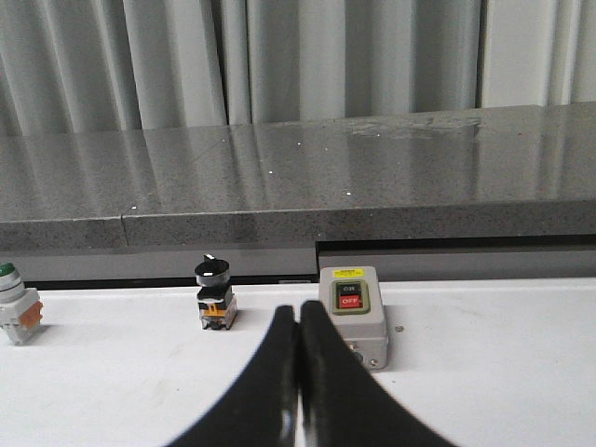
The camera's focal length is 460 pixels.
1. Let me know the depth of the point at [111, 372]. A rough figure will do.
0.42 metres.
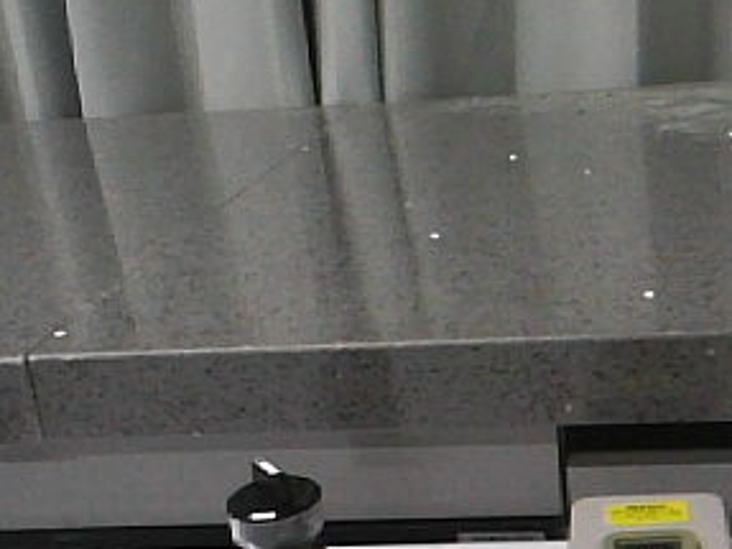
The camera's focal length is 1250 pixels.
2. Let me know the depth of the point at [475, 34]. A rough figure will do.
1.17 metres.
